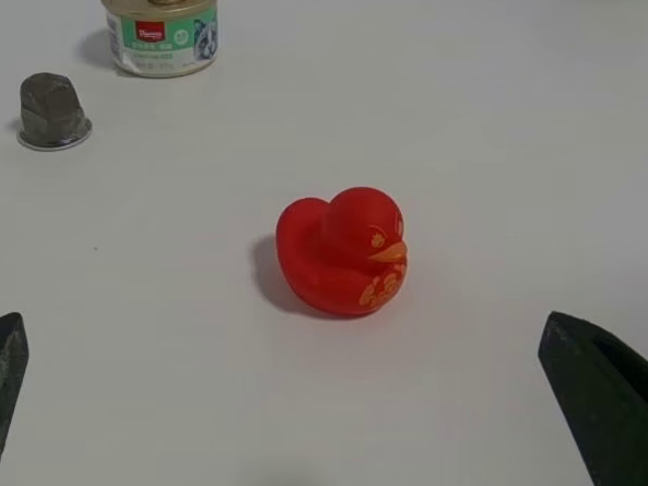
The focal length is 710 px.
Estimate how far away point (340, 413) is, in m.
0.224
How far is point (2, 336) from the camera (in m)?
0.114
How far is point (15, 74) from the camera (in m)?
0.398
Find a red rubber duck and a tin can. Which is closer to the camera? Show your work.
Red rubber duck: at (340, 248), depth: about 23.4 cm
Tin can: at (161, 2), depth: about 37.6 cm
Depths: 23.4 < 37.6
Answer: red rubber duck
